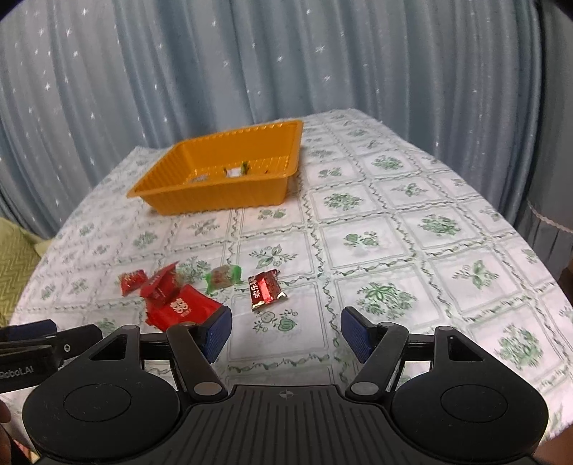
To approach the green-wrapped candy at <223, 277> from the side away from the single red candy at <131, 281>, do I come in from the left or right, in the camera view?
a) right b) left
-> a
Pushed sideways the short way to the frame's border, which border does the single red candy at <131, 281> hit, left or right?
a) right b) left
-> b
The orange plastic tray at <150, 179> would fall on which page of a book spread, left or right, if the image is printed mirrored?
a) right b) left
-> a
